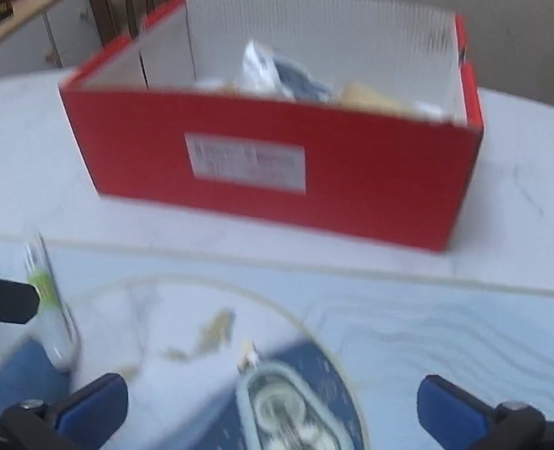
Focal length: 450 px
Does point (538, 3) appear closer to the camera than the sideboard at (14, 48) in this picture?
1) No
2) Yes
1) No
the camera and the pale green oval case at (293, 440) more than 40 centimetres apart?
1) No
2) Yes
1) No
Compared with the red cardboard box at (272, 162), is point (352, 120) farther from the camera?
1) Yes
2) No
2) No
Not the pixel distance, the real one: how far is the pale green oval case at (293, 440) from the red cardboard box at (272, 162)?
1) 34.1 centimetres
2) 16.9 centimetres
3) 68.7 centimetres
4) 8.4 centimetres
2) 16.9 centimetres
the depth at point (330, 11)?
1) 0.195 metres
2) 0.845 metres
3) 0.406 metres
3) 0.406 metres
